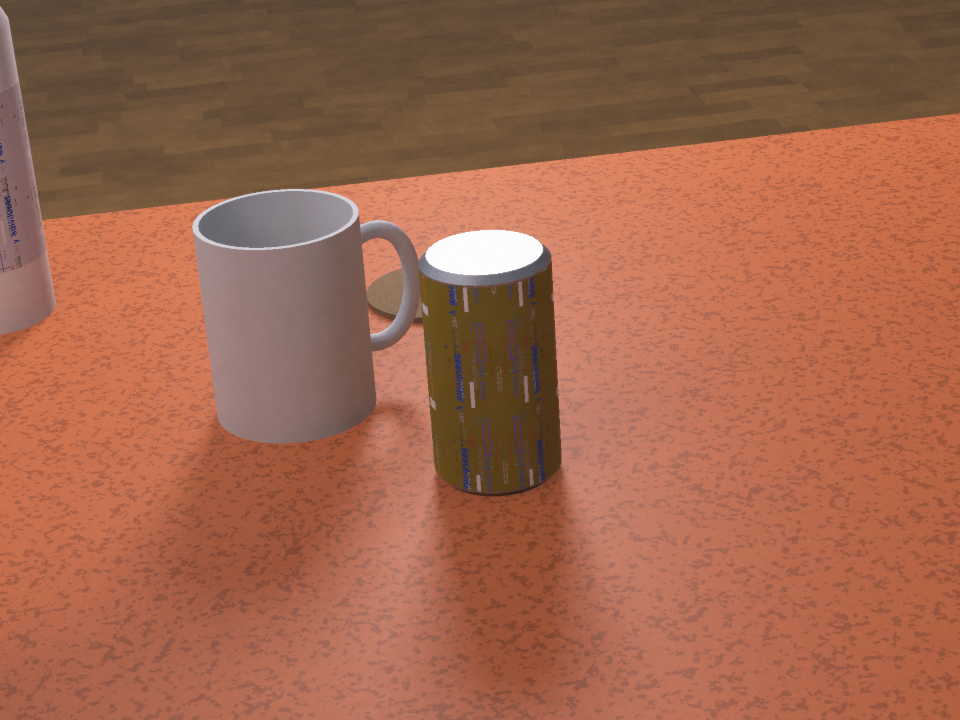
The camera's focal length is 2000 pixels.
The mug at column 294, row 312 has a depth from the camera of 41.4 inches.
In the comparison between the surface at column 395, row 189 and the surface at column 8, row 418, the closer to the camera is the surface at column 8, row 418.
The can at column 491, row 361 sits 38.5 inches from the camera.
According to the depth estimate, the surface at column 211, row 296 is 41.9 inches from the camera.
